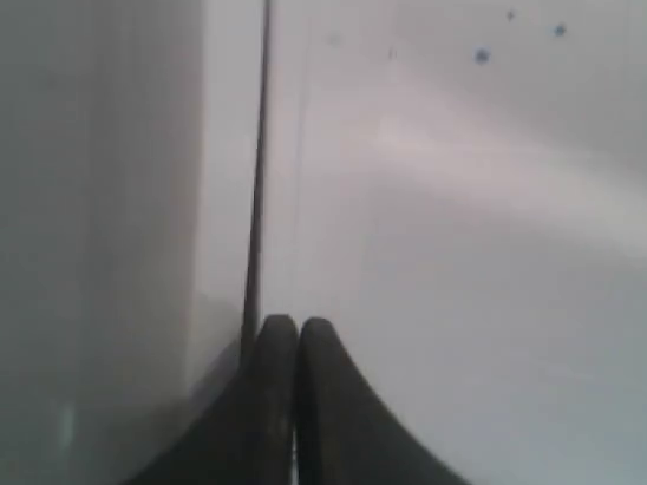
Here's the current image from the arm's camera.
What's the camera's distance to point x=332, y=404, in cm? 8.6
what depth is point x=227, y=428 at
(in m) 0.077
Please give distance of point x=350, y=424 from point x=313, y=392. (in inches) 0.4
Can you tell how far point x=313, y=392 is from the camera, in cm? 9.0
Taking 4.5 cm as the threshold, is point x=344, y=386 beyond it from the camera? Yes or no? yes
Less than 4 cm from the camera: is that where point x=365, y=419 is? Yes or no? no
